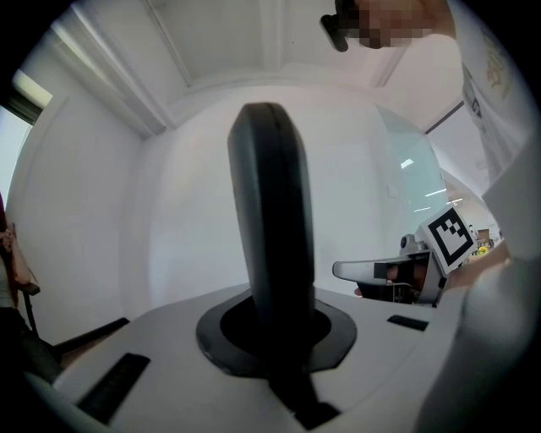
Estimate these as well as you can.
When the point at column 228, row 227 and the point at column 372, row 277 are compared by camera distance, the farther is the point at column 228, row 227.
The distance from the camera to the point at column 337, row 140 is 78 centimeters.
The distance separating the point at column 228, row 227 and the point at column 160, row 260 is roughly 59 centimeters.
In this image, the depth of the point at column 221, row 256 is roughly 71 centimeters.
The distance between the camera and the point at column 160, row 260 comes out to 71 centimeters.
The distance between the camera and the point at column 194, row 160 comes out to 81 centimeters.
